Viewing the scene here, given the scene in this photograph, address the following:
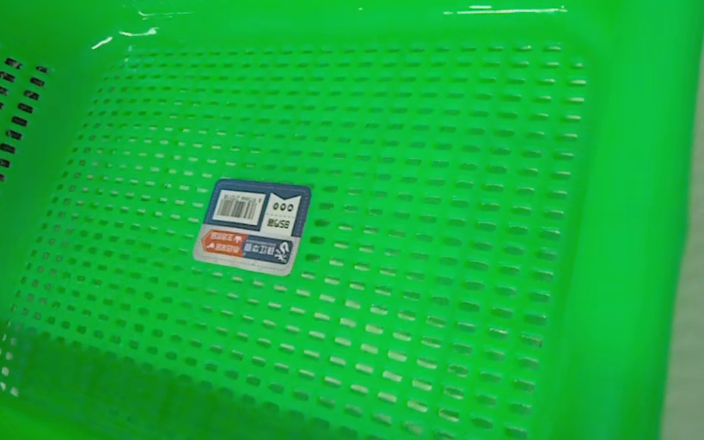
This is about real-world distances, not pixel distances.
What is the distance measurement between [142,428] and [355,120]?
150 millimetres

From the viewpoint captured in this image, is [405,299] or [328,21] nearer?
[405,299]

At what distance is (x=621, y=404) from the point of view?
2.98 inches

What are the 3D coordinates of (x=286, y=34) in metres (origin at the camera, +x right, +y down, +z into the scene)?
(-0.029, -0.083, 0.279)

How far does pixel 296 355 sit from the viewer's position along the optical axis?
230 millimetres

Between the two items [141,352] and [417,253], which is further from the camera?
[141,352]

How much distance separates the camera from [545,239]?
186mm

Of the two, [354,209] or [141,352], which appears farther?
[141,352]

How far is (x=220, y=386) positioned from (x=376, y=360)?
72 mm

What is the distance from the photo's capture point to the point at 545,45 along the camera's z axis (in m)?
0.205

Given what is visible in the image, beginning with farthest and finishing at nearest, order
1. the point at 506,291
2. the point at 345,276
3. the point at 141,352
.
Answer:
the point at 141,352 > the point at 345,276 > the point at 506,291

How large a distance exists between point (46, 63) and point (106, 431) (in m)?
0.195

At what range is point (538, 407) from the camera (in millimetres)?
175

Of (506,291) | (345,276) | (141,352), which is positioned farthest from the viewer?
(141,352)

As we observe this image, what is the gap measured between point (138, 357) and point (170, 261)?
0.040m

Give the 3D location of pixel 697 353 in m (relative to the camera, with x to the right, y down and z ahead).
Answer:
(0.106, 0.038, 0.165)

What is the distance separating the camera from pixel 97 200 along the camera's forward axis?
32.4 cm

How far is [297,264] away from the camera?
24.1 cm

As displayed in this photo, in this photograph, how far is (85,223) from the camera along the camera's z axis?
32.5 centimetres

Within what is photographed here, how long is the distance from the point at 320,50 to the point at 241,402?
0.468ft

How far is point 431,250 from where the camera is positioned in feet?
0.684

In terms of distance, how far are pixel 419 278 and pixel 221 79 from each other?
0.149 metres

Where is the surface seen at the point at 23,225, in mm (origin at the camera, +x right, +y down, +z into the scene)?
(-172, 1, 345)
